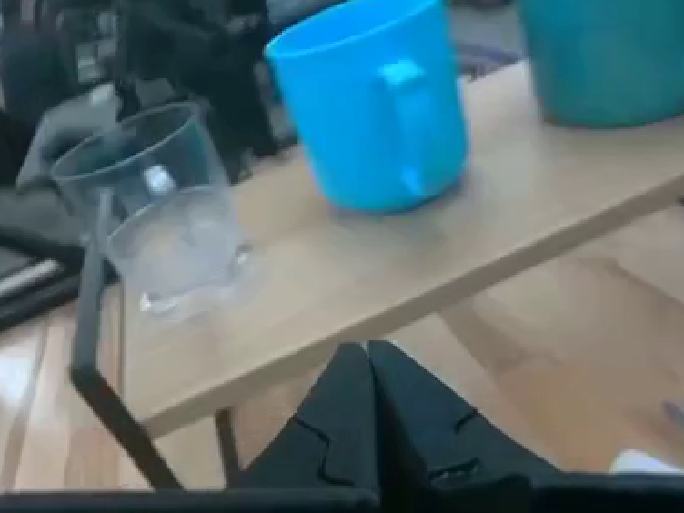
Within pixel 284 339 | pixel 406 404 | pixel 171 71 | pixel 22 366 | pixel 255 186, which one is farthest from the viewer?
pixel 22 366

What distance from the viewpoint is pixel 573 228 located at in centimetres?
25.4

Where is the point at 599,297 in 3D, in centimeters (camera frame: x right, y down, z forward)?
(17.8, 2.9, 42.4)

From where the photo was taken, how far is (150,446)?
0.234m

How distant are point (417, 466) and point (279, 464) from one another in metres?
0.017

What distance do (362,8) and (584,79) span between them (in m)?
0.117

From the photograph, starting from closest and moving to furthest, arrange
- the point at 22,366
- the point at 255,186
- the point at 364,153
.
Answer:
the point at 364,153, the point at 255,186, the point at 22,366

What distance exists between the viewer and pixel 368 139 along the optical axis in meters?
0.268

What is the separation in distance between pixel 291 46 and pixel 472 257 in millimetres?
144

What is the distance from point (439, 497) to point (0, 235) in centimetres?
66.8

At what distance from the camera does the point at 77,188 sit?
0.243 metres

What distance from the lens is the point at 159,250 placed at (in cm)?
26.1

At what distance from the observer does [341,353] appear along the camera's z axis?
4.01 inches

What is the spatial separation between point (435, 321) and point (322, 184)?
0.631ft

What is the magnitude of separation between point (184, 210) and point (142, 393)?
3.19 inches

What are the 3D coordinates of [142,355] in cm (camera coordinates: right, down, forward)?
(-9.2, 4.6, 26.7)

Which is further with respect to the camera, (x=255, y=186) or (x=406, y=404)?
(x=255, y=186)

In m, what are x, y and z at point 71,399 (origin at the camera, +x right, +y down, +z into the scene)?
(-0.243, 0.128, 0.512)

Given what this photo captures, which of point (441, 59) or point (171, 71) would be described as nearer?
point (441, 59)

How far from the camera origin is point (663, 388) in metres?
0.349

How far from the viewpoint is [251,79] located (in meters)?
0.524

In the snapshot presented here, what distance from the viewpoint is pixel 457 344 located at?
428 millimetres
